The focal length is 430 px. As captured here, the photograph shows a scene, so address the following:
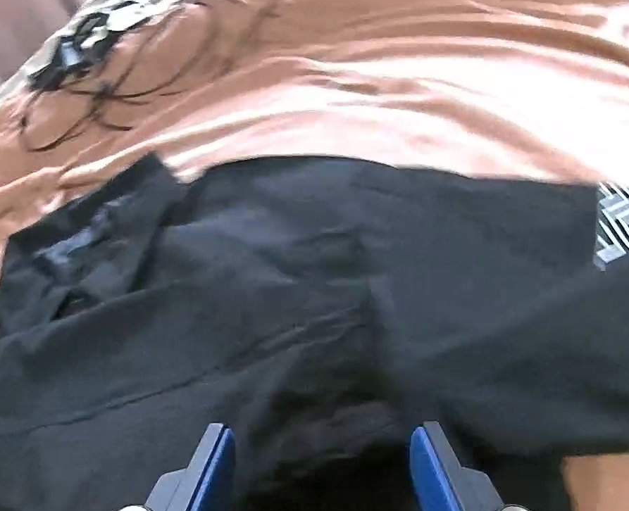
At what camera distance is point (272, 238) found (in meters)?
0.246

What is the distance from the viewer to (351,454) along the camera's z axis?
0.151 metres

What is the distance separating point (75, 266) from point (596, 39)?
0.485m

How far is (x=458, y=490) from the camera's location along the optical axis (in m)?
0.077

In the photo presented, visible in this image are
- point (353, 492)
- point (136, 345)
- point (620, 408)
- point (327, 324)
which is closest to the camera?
point (620, 408)

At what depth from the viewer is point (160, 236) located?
0.285 meters

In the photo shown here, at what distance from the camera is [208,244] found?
0.263 meters

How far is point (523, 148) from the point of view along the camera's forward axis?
25.6 cm

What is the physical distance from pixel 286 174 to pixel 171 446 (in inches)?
7.08

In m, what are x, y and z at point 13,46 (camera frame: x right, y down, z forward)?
(-0.918, -0.697, 1.001)

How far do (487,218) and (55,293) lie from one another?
0.298 meters

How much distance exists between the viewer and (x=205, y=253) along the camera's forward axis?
0.258 metres

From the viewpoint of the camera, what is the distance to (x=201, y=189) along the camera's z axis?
30.1 cm

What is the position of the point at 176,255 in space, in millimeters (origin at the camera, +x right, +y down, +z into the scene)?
(-87, -1, 267)

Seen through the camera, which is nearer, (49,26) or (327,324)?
(327,324)

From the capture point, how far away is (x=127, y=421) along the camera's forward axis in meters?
0.194

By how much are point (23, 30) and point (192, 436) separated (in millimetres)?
1401

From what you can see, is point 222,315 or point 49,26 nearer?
point 222,315

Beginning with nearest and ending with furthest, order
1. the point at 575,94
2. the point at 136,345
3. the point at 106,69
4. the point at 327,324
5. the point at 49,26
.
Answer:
the point at 327,324 < the point at 136,345 < the point at 575,94 < the point at 106,69 < the point at 49,26

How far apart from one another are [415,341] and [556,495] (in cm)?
8.4

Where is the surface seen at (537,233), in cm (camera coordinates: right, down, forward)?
(11.1, -1.4, 19.9)

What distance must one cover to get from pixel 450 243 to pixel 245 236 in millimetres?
118

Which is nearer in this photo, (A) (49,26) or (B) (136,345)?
(B) (136,345)
